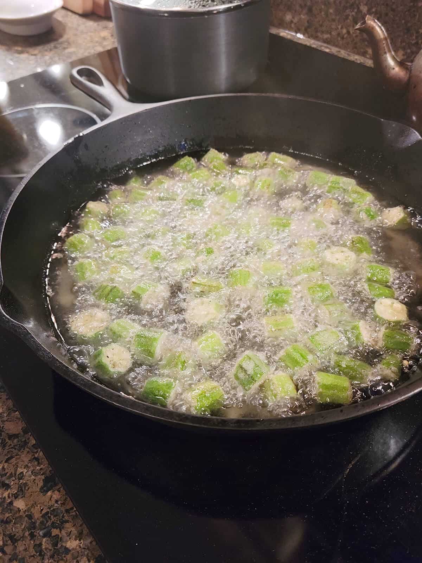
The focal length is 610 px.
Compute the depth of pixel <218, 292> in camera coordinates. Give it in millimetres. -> 456 mm
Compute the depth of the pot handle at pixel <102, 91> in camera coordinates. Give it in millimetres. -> 533 mm
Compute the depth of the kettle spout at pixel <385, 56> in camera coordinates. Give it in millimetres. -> 542 mm
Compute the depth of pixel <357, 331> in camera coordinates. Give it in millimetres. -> 425 mm
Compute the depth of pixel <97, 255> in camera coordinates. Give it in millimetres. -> 489 mm
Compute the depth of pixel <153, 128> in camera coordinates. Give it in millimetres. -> 553 mm
